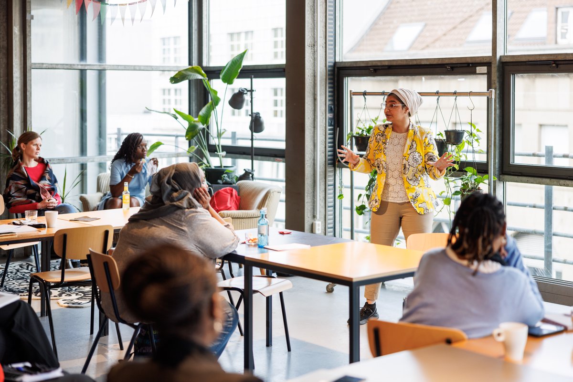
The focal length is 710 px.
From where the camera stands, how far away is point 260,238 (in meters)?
4.29

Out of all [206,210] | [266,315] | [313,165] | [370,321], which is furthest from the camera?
[313,165]

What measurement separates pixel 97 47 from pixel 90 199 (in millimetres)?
1828

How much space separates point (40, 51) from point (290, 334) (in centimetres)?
445

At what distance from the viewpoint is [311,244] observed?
443cm

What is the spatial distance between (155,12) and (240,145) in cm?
188

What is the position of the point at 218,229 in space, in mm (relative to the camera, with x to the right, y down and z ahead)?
(-372, 212, 3930)

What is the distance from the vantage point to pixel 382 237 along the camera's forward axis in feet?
17.3

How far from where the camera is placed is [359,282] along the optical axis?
133 inches

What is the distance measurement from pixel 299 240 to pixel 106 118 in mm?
4390

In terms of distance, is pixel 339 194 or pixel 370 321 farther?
pixel 339 194

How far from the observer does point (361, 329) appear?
518cm

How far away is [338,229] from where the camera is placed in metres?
7.21

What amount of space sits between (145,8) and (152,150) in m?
3.91

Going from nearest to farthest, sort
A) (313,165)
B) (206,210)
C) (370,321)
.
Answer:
(370,321) → (206,210) → (313,165)

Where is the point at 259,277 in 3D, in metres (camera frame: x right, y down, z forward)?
(-0.18, 0.57, 4.72)

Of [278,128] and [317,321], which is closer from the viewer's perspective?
[317,321]

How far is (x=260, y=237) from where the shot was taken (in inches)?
169

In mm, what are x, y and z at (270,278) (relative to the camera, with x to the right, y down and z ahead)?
(-101, 572, 4656)

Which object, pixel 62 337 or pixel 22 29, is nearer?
pixel 62 337

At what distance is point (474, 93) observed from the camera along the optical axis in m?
5.30

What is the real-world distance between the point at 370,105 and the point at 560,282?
239 cm

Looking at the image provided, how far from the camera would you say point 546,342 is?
2479 mm
